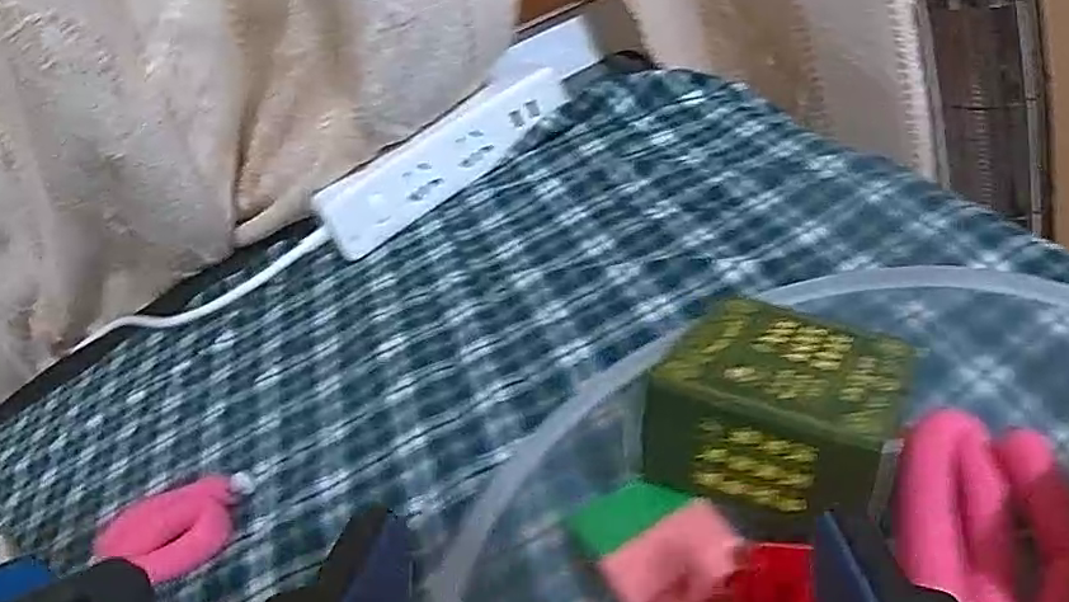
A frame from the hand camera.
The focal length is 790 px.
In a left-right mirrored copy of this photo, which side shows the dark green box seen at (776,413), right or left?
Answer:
Left
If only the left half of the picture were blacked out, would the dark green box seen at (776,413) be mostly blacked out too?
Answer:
No
